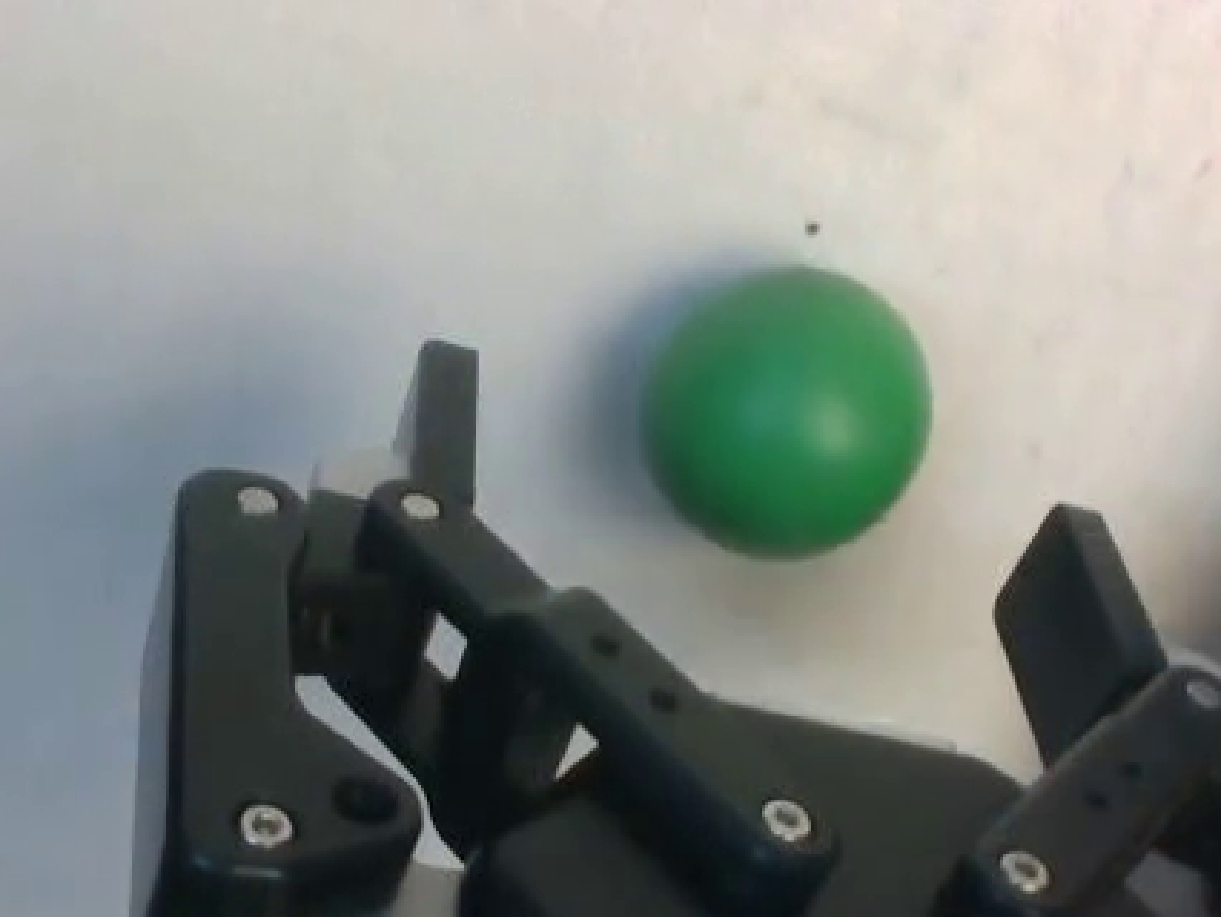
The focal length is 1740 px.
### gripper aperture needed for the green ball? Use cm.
The true width of the green ball is 4.2 cm.

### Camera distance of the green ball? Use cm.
Along the camera's viewing axis, the green ball is 25.0 cm out.

